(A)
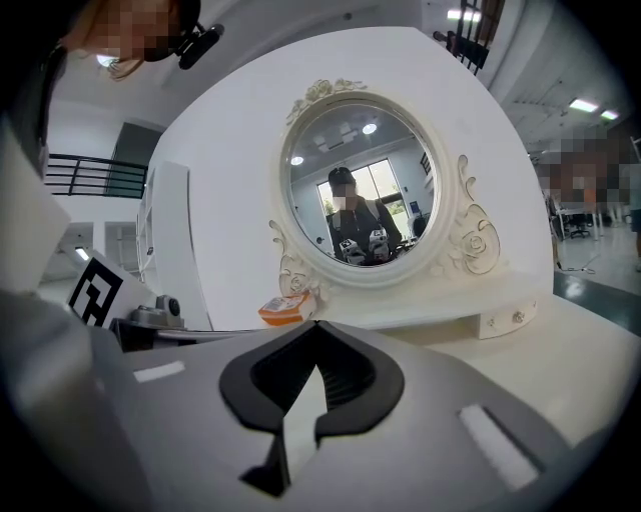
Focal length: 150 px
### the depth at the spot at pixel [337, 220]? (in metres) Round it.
0.45

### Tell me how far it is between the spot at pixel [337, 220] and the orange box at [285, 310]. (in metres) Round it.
0.30

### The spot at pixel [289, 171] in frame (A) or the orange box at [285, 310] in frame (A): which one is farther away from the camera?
spot at pixel [289, 171] in frame (A)

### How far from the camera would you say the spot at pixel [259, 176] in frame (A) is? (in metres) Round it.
0.53

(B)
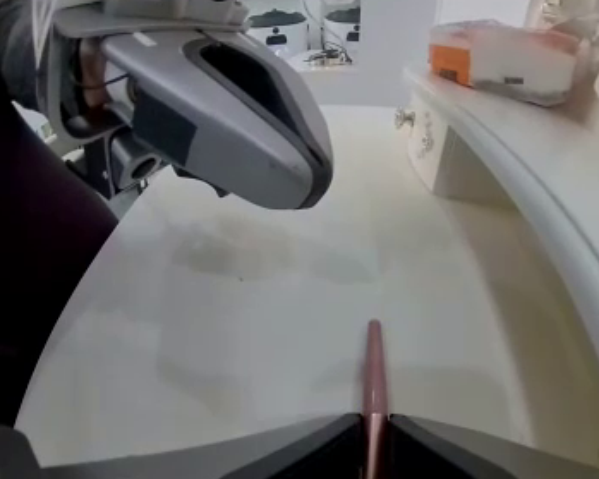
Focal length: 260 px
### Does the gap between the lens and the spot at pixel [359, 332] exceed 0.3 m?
no

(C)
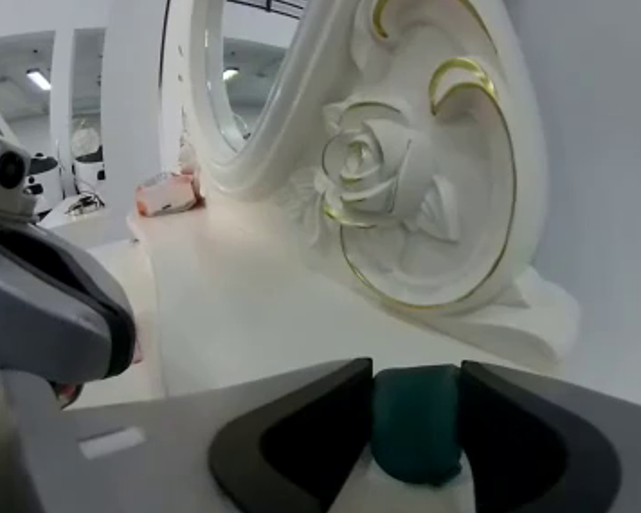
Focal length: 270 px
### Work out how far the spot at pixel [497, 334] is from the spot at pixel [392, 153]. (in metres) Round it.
0.10

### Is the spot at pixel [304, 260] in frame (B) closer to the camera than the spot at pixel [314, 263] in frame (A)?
yes

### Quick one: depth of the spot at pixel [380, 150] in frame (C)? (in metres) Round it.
0.12

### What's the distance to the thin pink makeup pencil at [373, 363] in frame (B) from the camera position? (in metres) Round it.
0.11

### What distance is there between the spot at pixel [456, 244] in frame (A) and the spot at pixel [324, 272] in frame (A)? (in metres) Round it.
0.36

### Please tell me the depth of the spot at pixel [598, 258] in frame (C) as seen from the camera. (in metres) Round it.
0.07

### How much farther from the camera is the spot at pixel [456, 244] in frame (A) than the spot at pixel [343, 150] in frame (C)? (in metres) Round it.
0.15

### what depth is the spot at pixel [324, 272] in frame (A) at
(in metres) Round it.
0.43

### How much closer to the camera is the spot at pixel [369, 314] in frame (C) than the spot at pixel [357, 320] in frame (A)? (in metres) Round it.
0.14

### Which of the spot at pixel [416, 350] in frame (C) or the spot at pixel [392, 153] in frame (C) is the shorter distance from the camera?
spot at pixel [392, 153] in frame (C)

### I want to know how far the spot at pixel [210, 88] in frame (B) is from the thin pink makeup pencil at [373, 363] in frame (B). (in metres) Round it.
0.13

